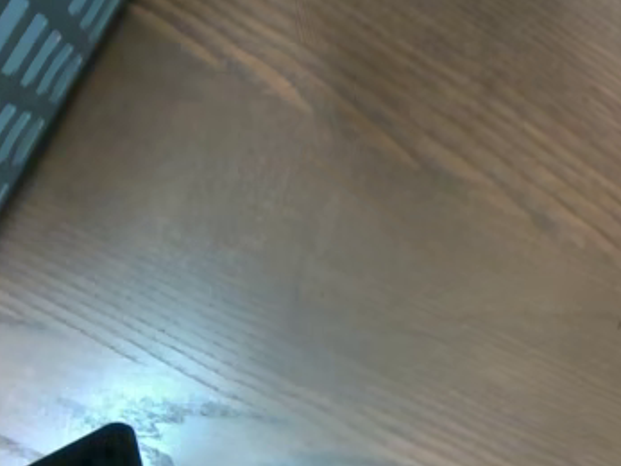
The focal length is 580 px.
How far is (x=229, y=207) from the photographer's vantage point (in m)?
0.37

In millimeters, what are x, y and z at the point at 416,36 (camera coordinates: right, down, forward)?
(69, -128, 377)

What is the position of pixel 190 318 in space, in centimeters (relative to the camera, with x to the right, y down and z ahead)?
(-7.0, 5.2, 36.8)

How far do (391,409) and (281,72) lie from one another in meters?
0.23

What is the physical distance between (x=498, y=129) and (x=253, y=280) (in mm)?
189

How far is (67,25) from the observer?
328 mm

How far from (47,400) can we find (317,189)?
0.656 feet

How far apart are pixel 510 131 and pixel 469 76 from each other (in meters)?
0.05

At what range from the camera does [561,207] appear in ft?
1.25

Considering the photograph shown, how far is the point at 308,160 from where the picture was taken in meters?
0.37

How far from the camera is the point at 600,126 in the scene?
38.3cm

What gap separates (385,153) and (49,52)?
0.627 feet

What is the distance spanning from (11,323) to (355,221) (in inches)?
8.12

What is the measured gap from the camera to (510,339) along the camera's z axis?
0.38 metres

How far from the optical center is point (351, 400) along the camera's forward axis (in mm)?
373

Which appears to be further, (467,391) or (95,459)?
(467,391)

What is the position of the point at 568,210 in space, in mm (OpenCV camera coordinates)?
(179, -16, 382)

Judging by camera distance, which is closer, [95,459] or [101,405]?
[95,459]

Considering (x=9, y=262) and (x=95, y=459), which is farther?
(x=9, y=262)

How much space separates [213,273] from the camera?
37.0 cm

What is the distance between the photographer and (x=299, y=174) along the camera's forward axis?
14.66 inches
